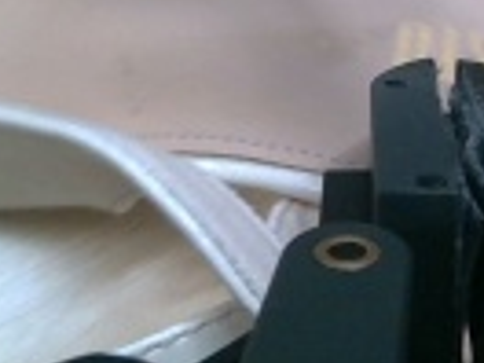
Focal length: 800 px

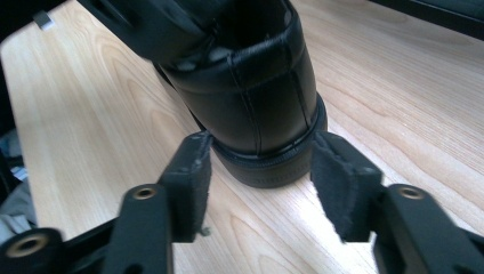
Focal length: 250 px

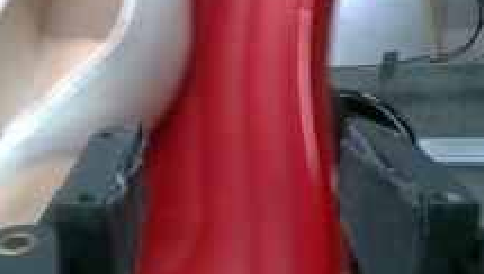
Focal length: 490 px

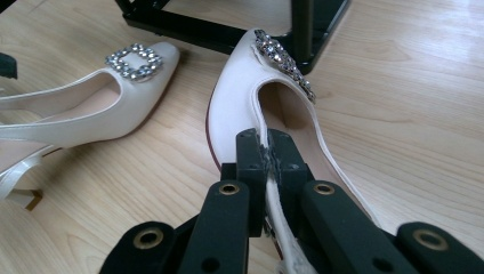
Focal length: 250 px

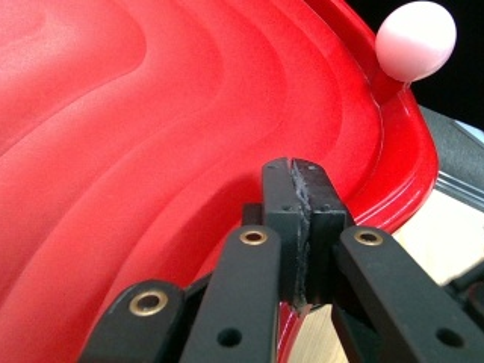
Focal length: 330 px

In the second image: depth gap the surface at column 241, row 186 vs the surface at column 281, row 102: 2.4 in.
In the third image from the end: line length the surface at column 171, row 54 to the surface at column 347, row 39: 65.2 in.
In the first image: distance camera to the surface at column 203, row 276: 6.4 in.
